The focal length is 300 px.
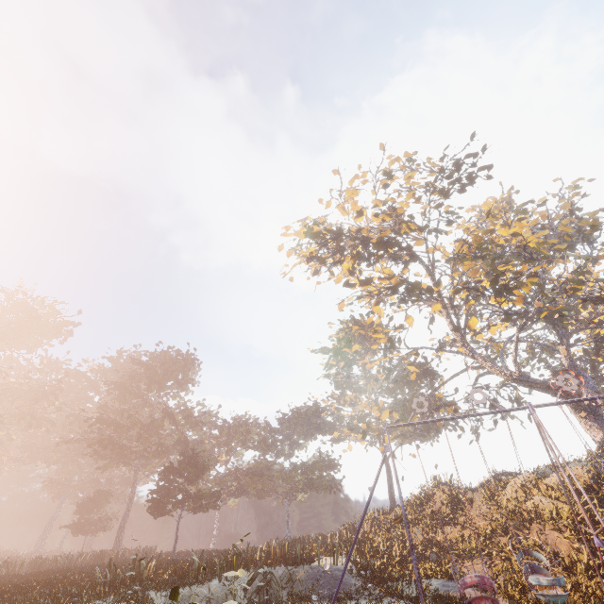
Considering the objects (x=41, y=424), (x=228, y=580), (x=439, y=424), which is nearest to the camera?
(x=228, y=580)

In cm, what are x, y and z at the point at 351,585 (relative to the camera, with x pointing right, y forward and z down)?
(230, 1405, 1319)

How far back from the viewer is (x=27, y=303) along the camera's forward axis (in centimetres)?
4697

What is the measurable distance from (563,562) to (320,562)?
38.0 ft

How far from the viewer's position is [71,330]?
53.3 m

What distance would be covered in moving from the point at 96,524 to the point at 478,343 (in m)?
54.6

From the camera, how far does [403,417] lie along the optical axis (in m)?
25.8

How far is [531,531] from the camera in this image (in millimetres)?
14641

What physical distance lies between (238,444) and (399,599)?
46.3 metres

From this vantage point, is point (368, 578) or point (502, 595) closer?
point (502, 595)

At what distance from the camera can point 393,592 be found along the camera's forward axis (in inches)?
520

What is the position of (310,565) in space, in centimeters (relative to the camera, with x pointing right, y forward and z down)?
(42, 1577, 1378)

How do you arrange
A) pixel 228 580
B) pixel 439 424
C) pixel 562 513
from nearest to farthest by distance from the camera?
pixel 228 580 → pixel 562 513 → pixel 439 424

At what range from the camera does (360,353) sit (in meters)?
49.6

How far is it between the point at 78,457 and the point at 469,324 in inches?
2566

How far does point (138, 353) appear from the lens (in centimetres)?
6625

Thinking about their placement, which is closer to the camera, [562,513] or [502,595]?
[502,595]

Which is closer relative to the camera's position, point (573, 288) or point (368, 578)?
point (368, 578)

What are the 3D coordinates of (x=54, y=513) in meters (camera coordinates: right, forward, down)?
(-41.89, 51.06, 35.82)

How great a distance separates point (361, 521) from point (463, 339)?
18.7 meters

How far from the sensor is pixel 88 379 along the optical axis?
57.2 meters

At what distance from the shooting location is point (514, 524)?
1628 centimetres

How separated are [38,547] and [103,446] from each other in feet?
107
